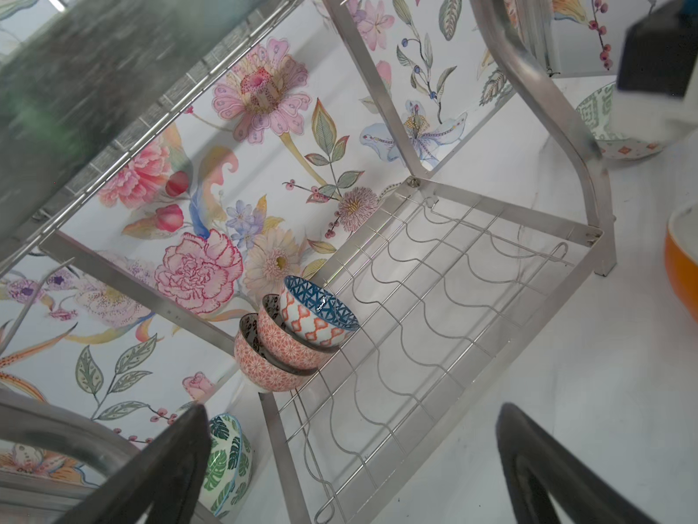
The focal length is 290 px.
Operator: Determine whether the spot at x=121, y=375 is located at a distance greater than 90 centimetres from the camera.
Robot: No.
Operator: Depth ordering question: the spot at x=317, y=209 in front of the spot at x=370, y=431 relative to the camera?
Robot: No.
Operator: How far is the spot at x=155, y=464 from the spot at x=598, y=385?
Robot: They're about 31.8 centimetres apart.
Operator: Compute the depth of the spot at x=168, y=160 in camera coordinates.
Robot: Estimated at 43.5 centimetres.
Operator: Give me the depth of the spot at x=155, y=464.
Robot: Approximately 7.3 centimetres.
